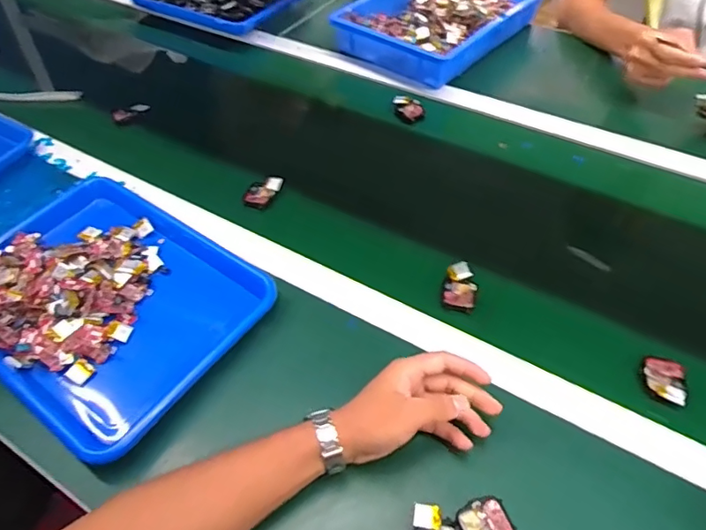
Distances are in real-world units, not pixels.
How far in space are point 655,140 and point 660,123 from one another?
0.03m

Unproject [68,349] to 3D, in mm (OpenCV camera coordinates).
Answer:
(-291, 86, 521)

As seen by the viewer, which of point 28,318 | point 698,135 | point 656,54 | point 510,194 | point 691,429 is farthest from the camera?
point 510,194

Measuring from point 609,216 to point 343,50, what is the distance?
631 millimetres

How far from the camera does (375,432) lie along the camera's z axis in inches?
16.76

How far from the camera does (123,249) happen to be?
0.60 meters

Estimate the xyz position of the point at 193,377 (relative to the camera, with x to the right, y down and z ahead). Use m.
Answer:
(-0.153, 0.108, 0.494)

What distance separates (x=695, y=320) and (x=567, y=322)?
50.2 cm

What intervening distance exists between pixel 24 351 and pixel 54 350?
0.093 feet

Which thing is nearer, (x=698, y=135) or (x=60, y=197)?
(x=60, y=197)

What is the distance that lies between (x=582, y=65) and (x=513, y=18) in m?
0.15

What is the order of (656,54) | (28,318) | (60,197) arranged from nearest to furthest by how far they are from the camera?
(28,318)
(60,197)
(656,54)

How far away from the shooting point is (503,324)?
0.57m

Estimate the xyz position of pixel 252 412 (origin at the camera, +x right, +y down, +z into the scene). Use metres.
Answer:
(-0.106, 0.156, 0.544)

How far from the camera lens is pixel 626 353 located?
0.55m

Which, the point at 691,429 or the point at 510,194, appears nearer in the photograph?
the point at 691,429

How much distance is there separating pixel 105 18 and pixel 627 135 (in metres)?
1.23

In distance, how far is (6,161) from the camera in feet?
2.32

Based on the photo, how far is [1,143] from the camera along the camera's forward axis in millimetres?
718

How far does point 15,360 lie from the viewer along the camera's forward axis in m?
0.51

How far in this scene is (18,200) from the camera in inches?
27.09

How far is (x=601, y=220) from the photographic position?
43.52 inches

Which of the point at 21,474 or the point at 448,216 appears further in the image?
the point at 448,216
